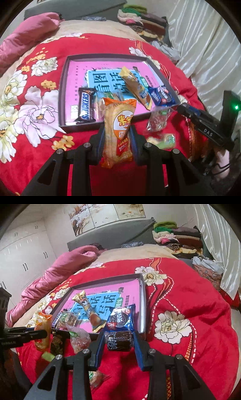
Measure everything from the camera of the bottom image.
Comparing how far the round cake pack near (96,377) and the dark gold-printed pack near (57,343) are from the camera, the nearer is the round cake pack.
The distance from the camera to the small dark pack near (118,340) is 0.099 m.
The distance from the round cake pack near (96,377) to the dark gold-printed pack near (57,343) is 0.127 m.
Side to side, the width of the small dark pack near (118,340) is about 0.031 m.
